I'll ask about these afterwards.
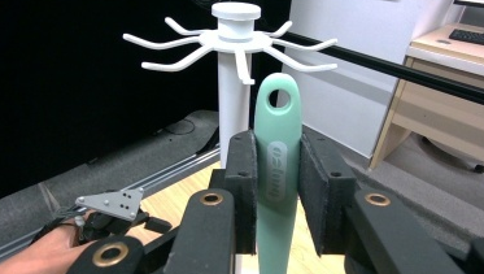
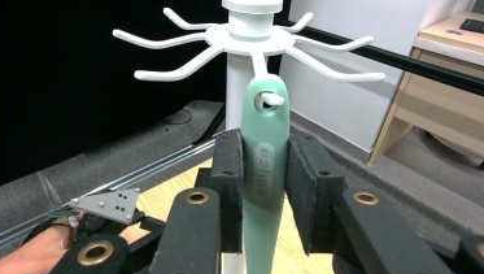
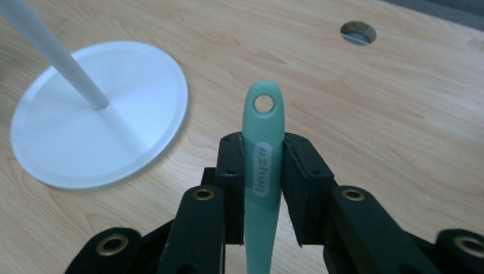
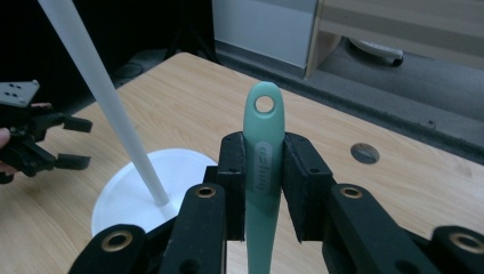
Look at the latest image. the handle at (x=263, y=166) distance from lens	0.10m
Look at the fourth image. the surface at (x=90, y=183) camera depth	0.41m
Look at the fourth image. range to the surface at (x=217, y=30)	1.84m
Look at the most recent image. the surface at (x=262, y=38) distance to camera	1.65m
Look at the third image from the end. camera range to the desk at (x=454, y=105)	1.22m
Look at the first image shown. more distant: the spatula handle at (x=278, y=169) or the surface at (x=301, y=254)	the surface at (x=301, y=254)
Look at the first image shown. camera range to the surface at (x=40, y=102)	1.25m
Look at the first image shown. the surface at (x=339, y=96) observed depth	1.60m
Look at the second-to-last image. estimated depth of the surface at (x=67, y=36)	0.37m
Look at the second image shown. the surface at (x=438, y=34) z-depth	1.16m
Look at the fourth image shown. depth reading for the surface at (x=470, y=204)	0.37m
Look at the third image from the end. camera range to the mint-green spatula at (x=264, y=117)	0.09m
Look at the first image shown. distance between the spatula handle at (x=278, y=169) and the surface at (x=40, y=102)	1.46m
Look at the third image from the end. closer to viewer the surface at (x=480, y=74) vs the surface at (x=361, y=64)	the surface at (x=480, y=74)
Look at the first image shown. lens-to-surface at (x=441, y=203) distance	1.41m
